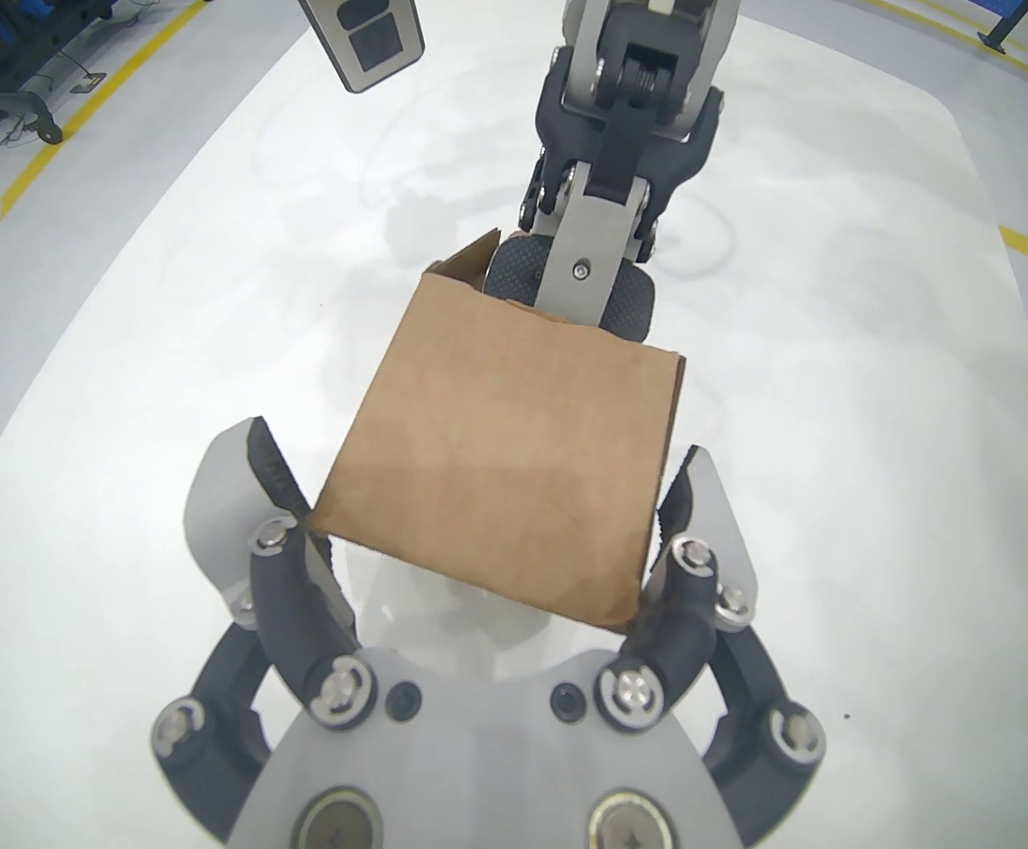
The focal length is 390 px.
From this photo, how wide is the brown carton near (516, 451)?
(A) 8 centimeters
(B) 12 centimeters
(A) 8 centimeters
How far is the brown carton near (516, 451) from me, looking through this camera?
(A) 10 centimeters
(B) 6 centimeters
(A) 10 centimeters
